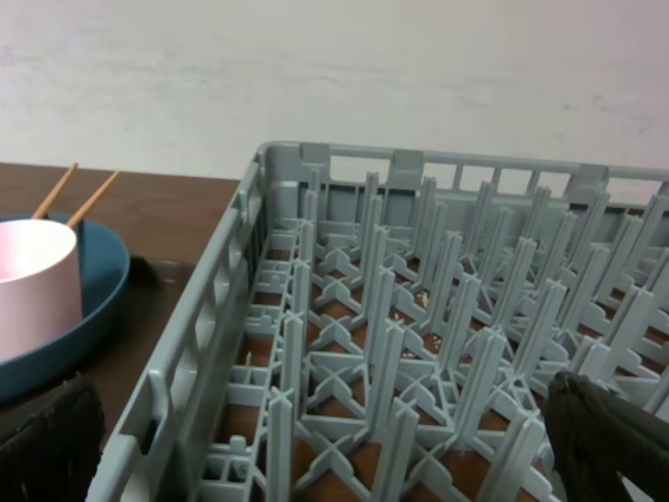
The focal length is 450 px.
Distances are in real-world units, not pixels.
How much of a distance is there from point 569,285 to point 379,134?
28.3 cm

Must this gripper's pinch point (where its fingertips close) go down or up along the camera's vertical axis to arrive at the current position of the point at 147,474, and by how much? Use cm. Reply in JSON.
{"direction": "down", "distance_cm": 5.3}

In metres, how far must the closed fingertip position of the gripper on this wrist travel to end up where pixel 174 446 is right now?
0.141

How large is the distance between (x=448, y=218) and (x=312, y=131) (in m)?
0.209

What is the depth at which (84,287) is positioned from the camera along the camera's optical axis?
1.204 ft

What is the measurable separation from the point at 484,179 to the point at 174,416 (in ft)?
1.488

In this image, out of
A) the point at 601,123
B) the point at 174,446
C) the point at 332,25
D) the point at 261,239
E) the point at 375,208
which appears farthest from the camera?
the point at 601,123

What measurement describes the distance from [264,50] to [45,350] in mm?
412

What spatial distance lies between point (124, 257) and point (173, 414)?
194 mm

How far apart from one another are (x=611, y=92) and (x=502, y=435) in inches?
18.44

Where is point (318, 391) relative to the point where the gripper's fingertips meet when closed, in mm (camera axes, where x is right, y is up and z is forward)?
(-6, -55, 192)

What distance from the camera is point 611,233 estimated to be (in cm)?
48.3

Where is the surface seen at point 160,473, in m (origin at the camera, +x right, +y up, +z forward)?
(-0.073, -0.093, 0.186)

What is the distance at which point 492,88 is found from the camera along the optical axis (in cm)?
55.0

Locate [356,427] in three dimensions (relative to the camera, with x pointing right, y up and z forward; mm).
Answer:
(13, -105, 270)

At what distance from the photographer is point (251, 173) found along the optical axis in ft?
1.240

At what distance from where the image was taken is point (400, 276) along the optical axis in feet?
1.430

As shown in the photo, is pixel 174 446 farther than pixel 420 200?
No

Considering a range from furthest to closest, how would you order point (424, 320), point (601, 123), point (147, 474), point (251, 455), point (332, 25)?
point (601, 123) > point (332, 25) > point (424, 320) > point (251, 455) > point (147, 474)

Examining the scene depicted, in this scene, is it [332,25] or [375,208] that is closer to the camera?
[375,208]

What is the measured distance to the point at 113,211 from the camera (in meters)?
0.511

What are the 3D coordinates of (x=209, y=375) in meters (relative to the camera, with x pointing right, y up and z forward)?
(-0.071, -0.071, 0.253)

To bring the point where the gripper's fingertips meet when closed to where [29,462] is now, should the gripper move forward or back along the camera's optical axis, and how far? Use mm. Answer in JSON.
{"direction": "back", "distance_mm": 22}

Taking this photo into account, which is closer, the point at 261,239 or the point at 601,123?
the point at 261,239

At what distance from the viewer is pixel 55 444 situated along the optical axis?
7.9 centimetres

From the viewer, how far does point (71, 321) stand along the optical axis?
294mm

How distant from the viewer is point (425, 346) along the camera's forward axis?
1.135 ft
